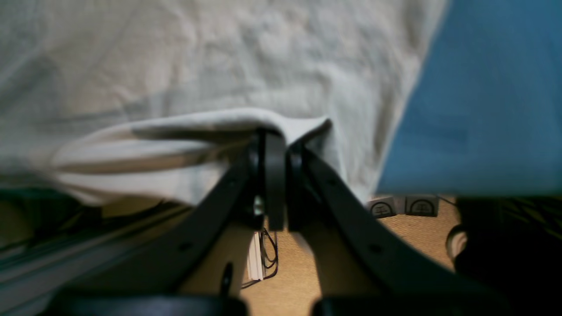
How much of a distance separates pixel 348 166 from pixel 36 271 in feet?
1.189

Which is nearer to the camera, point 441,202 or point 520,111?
point 520,111

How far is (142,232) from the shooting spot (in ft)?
1.298

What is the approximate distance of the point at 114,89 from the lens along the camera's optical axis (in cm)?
17.1

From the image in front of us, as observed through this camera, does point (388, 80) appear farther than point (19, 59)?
No

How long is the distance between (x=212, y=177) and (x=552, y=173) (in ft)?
0.607

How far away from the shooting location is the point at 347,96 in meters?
0.137

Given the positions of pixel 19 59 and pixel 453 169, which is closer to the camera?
pixel 453 169

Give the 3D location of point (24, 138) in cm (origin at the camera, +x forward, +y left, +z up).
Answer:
(17.5, 19.0, 1.5)

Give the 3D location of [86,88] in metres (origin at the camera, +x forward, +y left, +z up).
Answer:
(0.176, 0.144, 0.051)

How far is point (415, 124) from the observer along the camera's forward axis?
13.6 cm

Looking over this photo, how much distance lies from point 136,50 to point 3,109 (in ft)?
0.397

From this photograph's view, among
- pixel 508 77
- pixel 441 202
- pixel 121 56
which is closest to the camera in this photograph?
pixel 508 77

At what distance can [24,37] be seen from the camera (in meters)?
0.185

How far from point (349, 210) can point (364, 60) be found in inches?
3.90

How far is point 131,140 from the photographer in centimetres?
15.0

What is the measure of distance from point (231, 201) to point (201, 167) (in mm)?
78

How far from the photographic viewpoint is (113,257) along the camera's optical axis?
1.146 feet

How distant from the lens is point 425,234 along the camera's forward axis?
2.682 feet

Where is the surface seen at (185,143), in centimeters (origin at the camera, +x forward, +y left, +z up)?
(14.2, 5.7, 0.9)

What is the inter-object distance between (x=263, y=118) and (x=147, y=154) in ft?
0.264

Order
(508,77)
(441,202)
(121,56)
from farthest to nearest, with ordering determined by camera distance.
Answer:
1. (441,202)
2. (121,56)
3. (508,77)

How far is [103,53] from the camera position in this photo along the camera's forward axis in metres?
0.171
